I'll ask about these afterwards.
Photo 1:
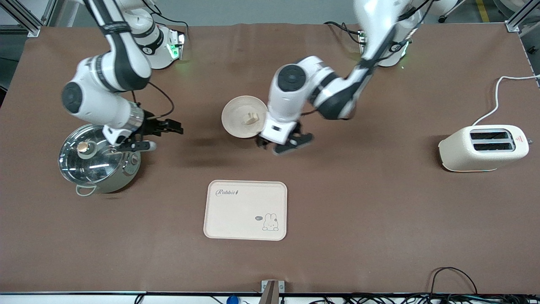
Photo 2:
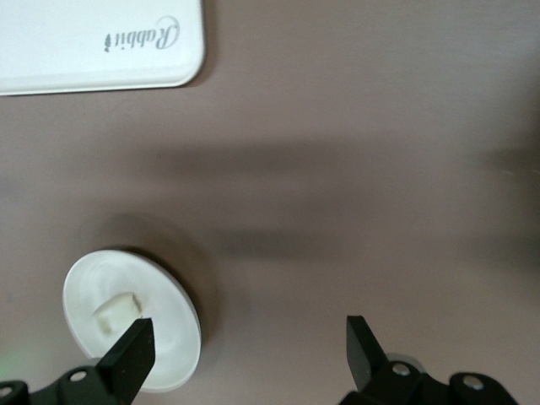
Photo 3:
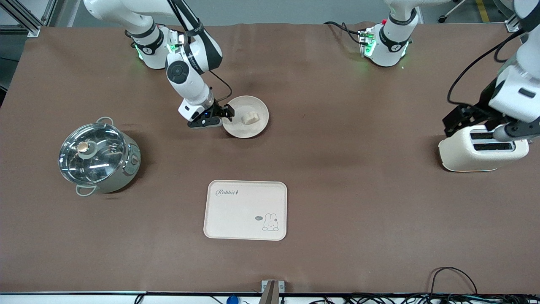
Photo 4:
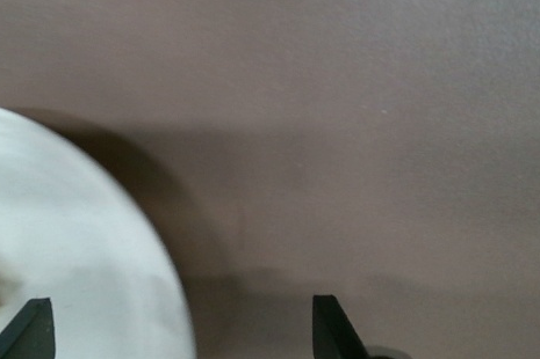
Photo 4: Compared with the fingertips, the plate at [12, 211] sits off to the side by 75 millimetres left.
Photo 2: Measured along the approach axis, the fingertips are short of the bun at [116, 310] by 254 millimetres.
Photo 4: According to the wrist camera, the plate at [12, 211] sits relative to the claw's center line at 27 millimetres up.
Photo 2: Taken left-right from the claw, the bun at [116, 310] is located 191 millimetres left.
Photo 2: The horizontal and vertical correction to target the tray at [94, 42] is 167 millimetres left and 202 millimetres up.
